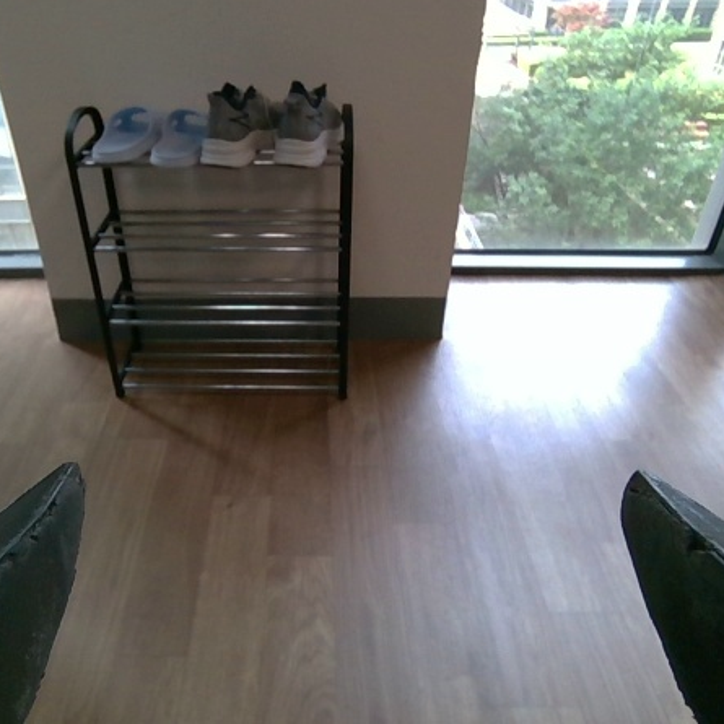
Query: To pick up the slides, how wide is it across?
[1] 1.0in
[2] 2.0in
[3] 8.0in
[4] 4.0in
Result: 4
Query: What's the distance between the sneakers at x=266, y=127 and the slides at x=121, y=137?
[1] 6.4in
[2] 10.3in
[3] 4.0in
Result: 2
